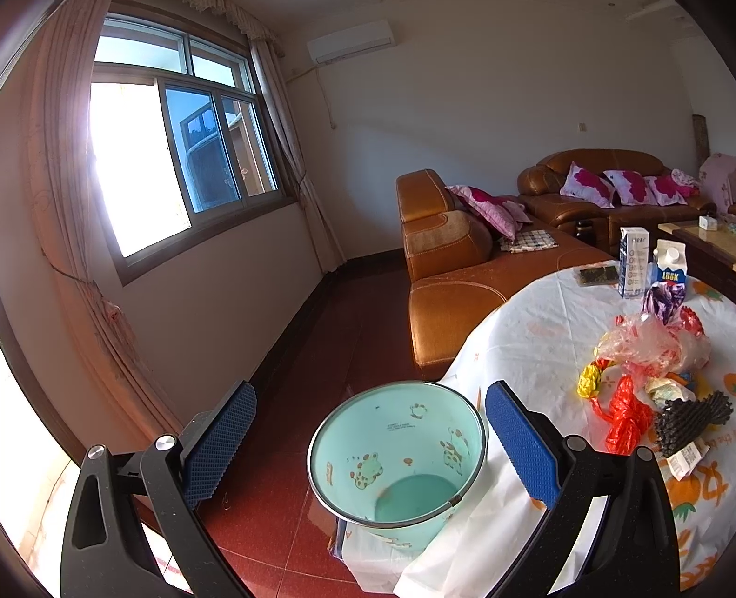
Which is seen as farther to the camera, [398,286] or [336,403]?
[398,286]

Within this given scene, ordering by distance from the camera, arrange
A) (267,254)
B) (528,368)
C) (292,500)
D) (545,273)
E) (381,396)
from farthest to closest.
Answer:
(267,254), (545,273), (292,500), (381,396), (528,368)

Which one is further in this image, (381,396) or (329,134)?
(329,134)

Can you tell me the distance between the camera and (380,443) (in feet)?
1.428

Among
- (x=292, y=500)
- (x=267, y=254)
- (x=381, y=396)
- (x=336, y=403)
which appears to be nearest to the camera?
(x=381, y=396)

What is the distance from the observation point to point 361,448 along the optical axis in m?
0.418

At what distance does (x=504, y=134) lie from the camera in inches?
86.51

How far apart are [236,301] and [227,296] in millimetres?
79

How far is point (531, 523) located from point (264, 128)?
9.007 ft

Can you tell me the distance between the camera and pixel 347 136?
95.16 inches

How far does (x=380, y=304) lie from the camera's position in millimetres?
2155

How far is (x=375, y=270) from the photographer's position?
2.845 meters

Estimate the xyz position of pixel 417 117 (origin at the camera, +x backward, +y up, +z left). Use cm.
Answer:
(-227.0, 168.9, -45.7)

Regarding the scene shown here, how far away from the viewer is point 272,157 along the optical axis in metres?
2.186

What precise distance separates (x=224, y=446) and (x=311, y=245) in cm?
258.1

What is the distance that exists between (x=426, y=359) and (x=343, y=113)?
2455mm

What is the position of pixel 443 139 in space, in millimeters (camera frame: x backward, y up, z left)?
(-2331, 1491, -698)

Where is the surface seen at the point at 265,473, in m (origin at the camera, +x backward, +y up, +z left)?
(-0.962, -0.709, 0.421)

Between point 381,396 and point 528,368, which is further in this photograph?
point 381,396

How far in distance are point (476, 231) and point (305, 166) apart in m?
1.931

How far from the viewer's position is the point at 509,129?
216.7 cm

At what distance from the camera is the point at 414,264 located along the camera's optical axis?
1313mm

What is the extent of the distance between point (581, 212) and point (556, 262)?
0.938 meters
